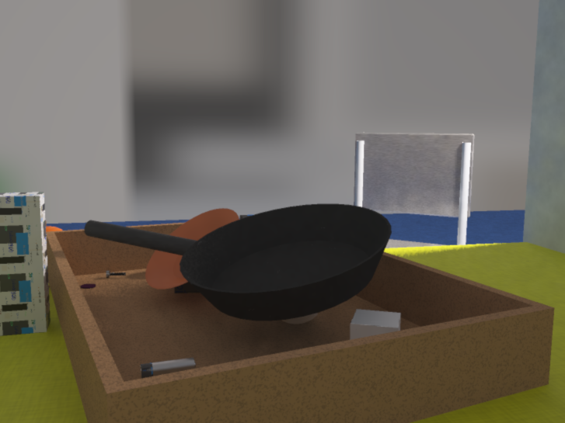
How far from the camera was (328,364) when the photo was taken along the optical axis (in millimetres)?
416

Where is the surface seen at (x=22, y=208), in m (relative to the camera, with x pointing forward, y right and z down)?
(0.631, -0.291, -0.003)

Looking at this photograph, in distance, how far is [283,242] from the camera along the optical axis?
737 mm

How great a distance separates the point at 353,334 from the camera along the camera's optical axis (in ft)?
1.810

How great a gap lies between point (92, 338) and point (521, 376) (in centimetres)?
37.6

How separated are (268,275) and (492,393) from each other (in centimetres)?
27.1

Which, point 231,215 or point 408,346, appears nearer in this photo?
point 408,346

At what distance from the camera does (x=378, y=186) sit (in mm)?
2055

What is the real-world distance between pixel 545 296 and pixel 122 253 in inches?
25.81

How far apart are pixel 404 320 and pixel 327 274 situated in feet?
0.456

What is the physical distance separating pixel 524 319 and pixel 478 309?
0.284 feet

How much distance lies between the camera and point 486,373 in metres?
0.492

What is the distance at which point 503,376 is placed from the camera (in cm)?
50.2

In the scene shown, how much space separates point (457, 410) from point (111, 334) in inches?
15.09

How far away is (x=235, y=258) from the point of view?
71.2cm

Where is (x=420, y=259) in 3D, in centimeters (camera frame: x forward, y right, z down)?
(104.0, 25.6, 8.9)

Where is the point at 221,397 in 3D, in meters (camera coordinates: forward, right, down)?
(0.381, -0.041, 0.126)

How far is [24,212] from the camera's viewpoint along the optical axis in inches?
24.89

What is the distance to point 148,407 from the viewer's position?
359mm
